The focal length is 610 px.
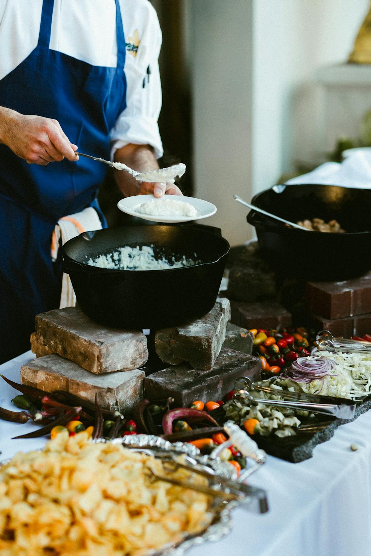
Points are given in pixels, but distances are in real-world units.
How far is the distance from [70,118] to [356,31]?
4.41 metres

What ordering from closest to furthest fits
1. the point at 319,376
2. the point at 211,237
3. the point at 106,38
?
1. the point at 319,376
2. the point at 211,237
3. the point at 106,38

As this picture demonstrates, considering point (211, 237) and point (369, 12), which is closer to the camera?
point (211, 237)

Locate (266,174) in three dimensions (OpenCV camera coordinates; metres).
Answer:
(0.64, -0.81, 4.81)

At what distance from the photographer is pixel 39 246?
6.89 ft

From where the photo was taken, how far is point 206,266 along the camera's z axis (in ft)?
4.63

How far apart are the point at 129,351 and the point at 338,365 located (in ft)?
1.66

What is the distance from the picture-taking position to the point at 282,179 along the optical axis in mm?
4680

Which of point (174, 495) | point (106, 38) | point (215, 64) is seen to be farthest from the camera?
point (215, 64)

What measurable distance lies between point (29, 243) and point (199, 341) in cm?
93

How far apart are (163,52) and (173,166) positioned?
156 inches

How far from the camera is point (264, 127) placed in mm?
4699

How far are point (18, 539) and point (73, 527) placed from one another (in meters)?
0.07

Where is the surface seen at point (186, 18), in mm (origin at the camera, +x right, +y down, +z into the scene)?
(8, -2239, 5319)

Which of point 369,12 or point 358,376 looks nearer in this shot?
point 358,376

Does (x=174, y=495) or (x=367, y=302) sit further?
(x=367, y=302)

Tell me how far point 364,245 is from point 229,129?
311 centimetres

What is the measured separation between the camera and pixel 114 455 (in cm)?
97

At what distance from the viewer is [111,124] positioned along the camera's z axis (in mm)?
2308

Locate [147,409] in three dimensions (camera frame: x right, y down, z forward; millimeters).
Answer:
(-83, 286, 1313)

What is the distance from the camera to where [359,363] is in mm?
1507

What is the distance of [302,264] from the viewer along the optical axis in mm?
1846

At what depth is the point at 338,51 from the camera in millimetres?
5577
